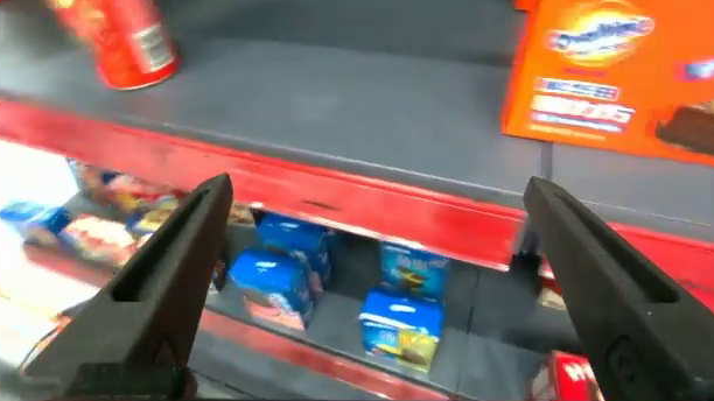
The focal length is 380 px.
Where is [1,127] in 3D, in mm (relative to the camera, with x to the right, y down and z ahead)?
(-333, -68, 352)

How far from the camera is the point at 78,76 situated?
35.8 centimetres

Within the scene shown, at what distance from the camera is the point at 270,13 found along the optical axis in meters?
0.425

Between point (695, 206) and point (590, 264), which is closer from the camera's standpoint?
point (590, 264)

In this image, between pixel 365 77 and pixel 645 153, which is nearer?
pixel 645 153

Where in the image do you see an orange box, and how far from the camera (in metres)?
[618, 70], 0.206 metres

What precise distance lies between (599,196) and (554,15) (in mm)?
103

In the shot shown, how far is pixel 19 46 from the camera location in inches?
16.14

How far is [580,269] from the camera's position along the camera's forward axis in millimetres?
93

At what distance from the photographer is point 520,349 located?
56.6 centimetres

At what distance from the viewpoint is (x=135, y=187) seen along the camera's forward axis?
2.217 feet

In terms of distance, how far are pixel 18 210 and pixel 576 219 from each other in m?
0.904

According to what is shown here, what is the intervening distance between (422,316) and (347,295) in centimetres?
18.2

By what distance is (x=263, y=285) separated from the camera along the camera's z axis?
20.80 inches

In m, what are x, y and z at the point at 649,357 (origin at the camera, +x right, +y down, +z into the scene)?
(0.055, 0.029, 0.071)

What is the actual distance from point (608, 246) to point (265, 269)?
19.45 inches

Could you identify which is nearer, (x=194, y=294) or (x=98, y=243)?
(x=194, y=294)

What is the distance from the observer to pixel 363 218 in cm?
26.5
